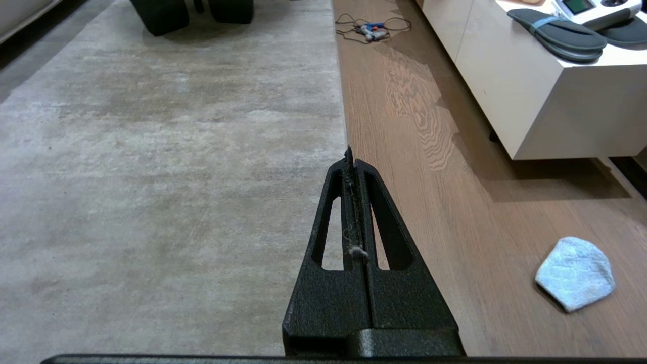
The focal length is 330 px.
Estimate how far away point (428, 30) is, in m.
1.775
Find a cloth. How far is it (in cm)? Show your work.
Pixel: (575, 273)
Edge pixels: (554, 299), (600, 249)
Size in the image = √((600 − 554)² + (299 − 249)²) = 68 px
True size ≈ 16.9 cm
Distance from the camera = focal length × true size ÷ size in the image = 330 × 16.9 ÷ 68 = 82.0 cm
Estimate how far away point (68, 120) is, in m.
1.255
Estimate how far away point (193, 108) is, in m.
1.303
